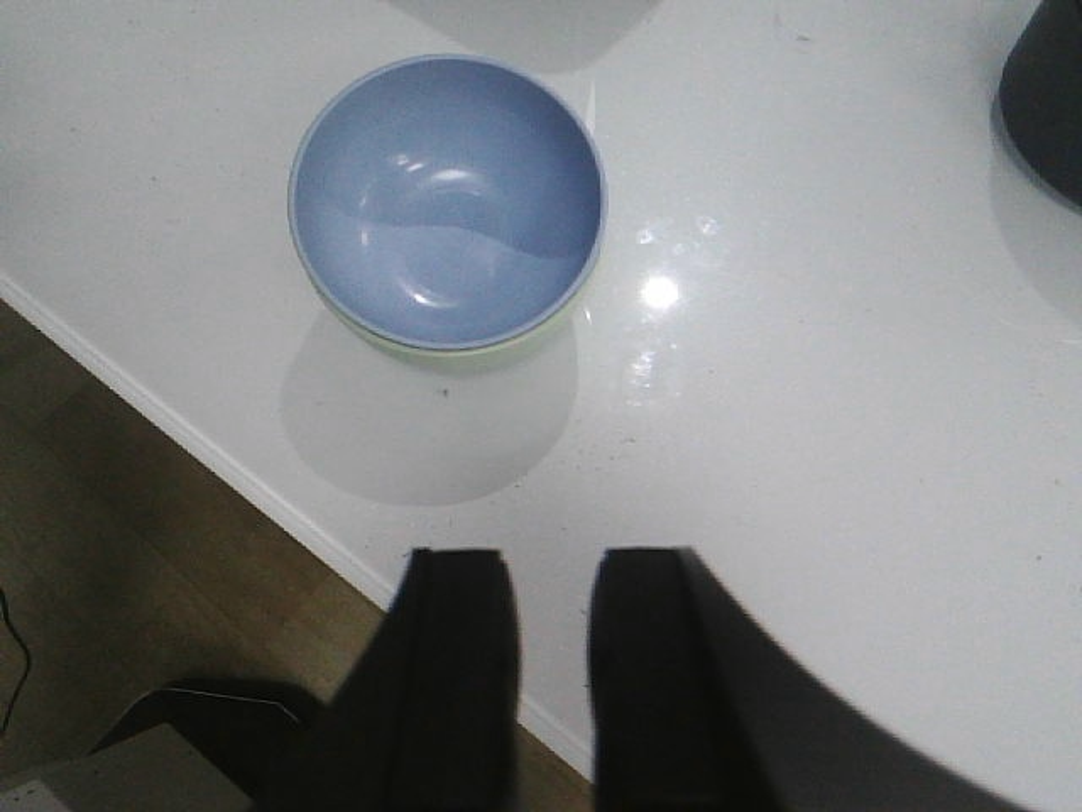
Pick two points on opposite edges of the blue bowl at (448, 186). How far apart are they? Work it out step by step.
Actual size ≈ 13.5 cm
Edge pixels: (289, 203), (604, 203)
Size in the image = 604 - 289 = 315 px
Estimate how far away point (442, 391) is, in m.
0.403
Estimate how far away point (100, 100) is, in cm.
48.1
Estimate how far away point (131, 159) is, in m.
0.463
